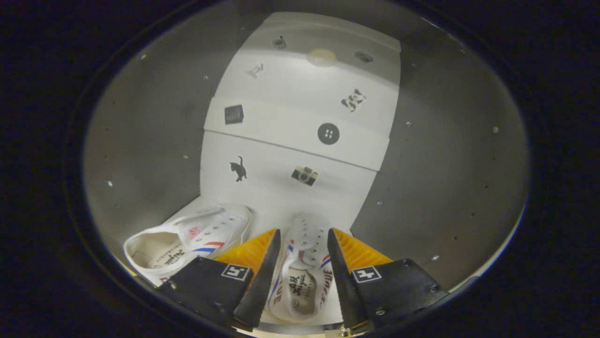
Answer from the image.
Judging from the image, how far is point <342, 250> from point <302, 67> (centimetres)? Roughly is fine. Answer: Around 29 centimetres.
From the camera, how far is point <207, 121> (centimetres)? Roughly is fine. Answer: Around 22 centimetres.
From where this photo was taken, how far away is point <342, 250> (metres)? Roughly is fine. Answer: Around 0.11 metres.
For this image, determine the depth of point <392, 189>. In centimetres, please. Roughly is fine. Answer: Around 20 centimetres.
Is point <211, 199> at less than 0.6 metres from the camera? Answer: Yes.
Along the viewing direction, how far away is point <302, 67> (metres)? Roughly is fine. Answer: Around 0.20 metres.
